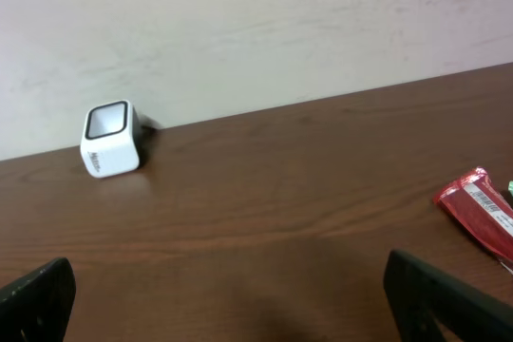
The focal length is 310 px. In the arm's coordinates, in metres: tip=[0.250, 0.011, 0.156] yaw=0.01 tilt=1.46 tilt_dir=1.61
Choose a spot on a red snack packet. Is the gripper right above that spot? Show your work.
Red snack packet: at (468, 199)
Where the gripper would land: below the picture
Error right in the picture ≈ 0.190 m
Error up in the picture ≈ 0.155 m
Picture right, in the arm's axes = (cos(yaw), sin(yaw)) = (cos(0.01), sin(0.01)) = (1.000, 0.010)
Picture up, in the arm's axes = (-sin(yaw), cos(yaw)) = (-0.010, 1.000)
Move = error right × picture right + error up × picture up = 0.190 × (1.000, 0.010) + 0.155 × (-0.010, 1.000) = (0.188, 0.157) m
New position = tip + move = (0.250, 0.011) + (0.188, 0.157) = (0.438, 0.168) m
Distance to move = √(0.188² + 0.157²) = 0.245 m
Lined up (within 0.02 m)? 0.245 ≥ 0.02, so no
